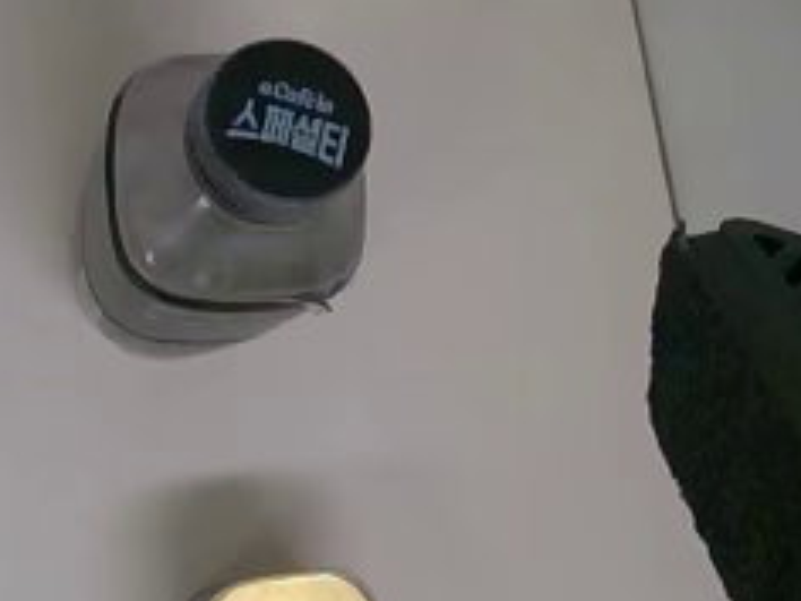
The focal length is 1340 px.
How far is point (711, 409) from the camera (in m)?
0.097
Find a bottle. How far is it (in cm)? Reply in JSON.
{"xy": [229, 188], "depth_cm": 29.5}
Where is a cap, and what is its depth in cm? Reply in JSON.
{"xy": [280, 127], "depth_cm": 29.6}
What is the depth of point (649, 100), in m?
0.518
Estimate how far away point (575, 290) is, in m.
0.488
